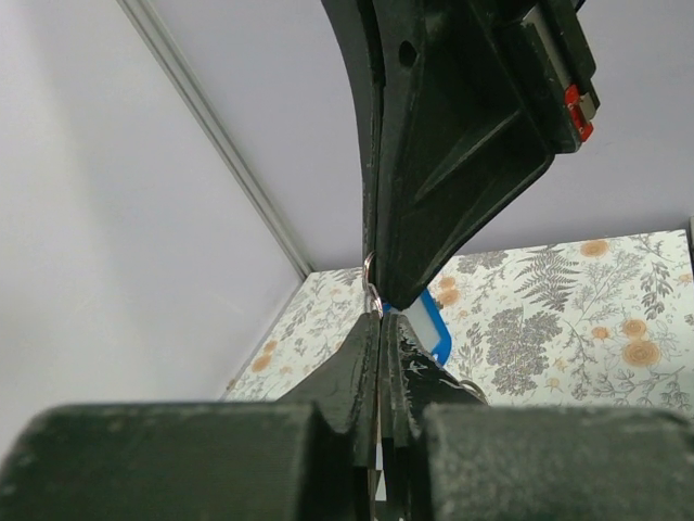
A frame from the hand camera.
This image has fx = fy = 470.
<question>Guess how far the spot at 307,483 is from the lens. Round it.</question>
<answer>Approx. 0.03 meters</answer>
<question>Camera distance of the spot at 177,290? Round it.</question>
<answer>Approx. 0.81 meters</answer>
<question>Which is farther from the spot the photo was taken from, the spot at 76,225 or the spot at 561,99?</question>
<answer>The spot at 76,225</answer>
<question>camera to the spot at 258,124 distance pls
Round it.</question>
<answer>Approx. 0.85 meters</answer>
